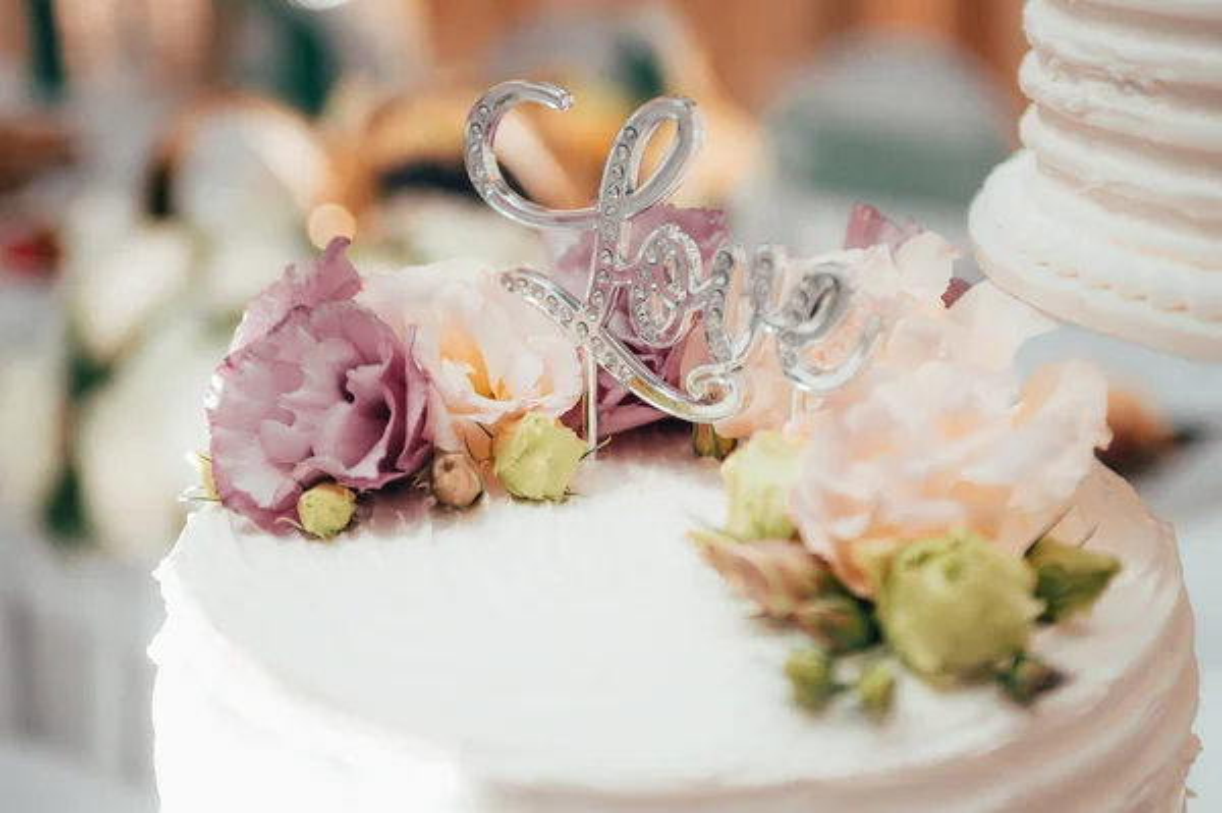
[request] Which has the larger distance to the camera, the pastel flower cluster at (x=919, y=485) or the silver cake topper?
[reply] Ranking the pastel flower cluster at (x=919, y=485) and the silver cake topper by depth, the farther comes out as the silver cake topper.
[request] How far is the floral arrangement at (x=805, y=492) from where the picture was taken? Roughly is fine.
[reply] As far as I can tell, the floral arrangement at (x=805, y=492) is 21 inches from the camera.
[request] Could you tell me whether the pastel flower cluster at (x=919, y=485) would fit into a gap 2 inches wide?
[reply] no
